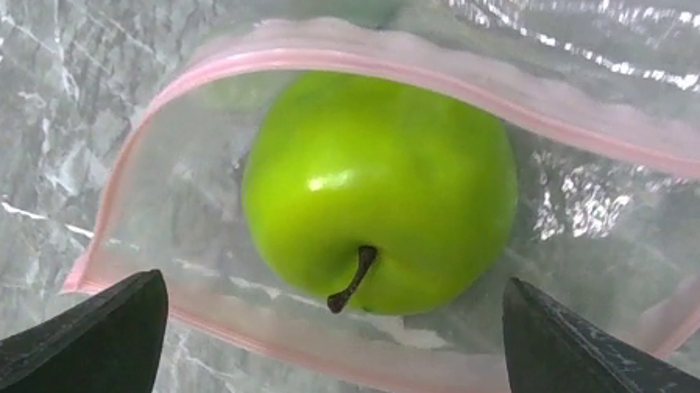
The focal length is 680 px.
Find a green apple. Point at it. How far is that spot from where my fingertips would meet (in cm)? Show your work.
Where the fingertips would meet: pixel (334, 292), depth ≈ 14.9 cm
Green apple: pixel (381, 191), depth ≈ 16.9 cm
Forward = object depth − fingertip depth = 16.9 − 14.9 = 2.0 cm
Right of the fingertips ≈ 1.1 cm
Down from the fingertips ≈ -2.3 cm
Straight-line distance = √(forward² + right² + down²) = √(2.0² + 1.1² + (-2.3)²) = 3.2 cm
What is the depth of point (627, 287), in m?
0.21
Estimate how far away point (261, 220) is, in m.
0.18
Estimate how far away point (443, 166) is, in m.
0.17
